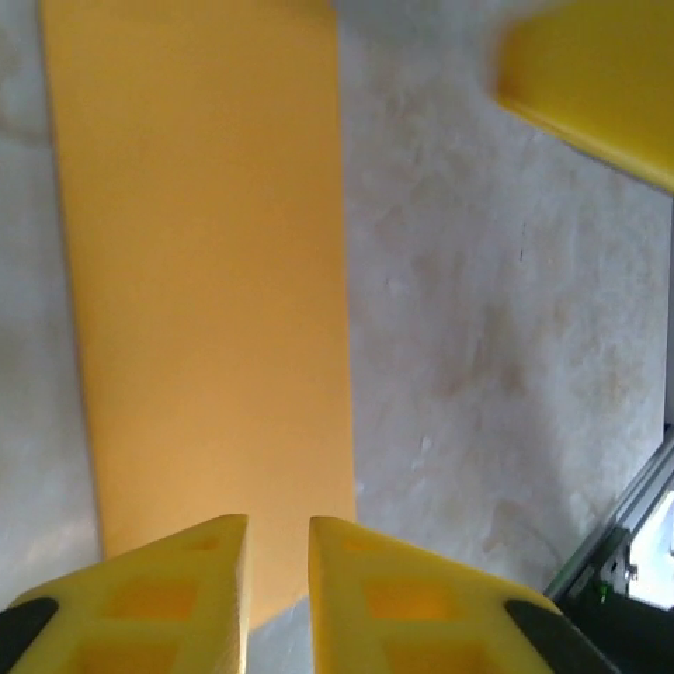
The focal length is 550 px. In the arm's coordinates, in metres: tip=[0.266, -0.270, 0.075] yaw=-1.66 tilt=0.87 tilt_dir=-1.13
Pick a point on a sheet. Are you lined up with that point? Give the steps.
Sheet: pixel (201, 281)
Going straight down, the gripper lands at: (104, 468)
Gap right in the picture: about 0.028 m
Gap up in the picture: about 0.048 m
Picture right, in the arm's axes = (cos(yaw), sin(yaw)) = (cos(-1.66), sin(-1.66)) = (-0.089, -0.996)
Picture up, in the arm's axes = (-sin(yaw), cos(yaw)) = (0.996, -0.089)
Move = gap right * picture right + gap up * picture up = 0.028 * (-0.089, -0.996) + 0.048 * (0.996, -0.089) = (0.045, -0.032) m
New position = tip + move = (0.266, -0.270) + (0.045, -0.032) = (0.311, -0.302) m
Distance to move = sqrt(0.045^2 + (-0.032)^2) = 0.055 m
Lined up (within 0.02 m)? 0.055 >= 0.02, so no
